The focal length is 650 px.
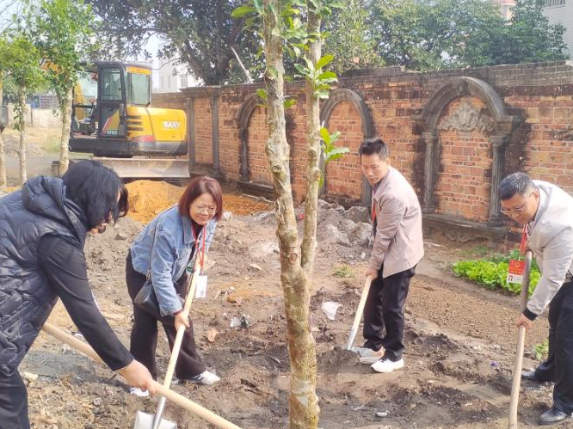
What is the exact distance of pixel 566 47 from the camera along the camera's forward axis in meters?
19.8

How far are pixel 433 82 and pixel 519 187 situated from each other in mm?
6576

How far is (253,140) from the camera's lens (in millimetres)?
15947

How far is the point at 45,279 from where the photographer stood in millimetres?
2795

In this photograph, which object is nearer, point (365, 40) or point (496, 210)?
point (496, 210)

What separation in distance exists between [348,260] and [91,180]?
252 inches

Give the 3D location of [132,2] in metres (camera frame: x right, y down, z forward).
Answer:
(-4.84, -6.70, 21.43)

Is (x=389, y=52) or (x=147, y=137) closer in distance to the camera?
(x=147, y=137)

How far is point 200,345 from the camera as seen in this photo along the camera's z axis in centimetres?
554

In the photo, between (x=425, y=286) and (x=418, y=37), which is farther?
(x=418, y=37)

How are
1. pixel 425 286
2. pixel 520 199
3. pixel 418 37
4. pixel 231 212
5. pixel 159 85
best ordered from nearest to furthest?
1. pixel 520 199
2. pixel 425 286
3. pixel 231 212
4. pixel 418 37
5. pixel 159 85

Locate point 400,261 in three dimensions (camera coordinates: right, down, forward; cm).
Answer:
(86, 36, 487)

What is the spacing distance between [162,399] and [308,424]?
4.39 ft

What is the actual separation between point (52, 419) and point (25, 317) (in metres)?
1.51

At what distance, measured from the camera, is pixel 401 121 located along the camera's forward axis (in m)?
10.7

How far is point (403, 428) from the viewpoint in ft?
13.3

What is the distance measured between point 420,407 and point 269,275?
3944mm

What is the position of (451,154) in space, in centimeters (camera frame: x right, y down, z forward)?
(248, -90, 980)

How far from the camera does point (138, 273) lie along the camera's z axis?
4433 mm

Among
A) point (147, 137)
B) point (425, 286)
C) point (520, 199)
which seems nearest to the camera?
point (520, 199)

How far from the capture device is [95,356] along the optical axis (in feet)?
10.6

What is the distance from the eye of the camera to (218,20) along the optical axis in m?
21.2

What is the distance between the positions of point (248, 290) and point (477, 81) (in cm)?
446
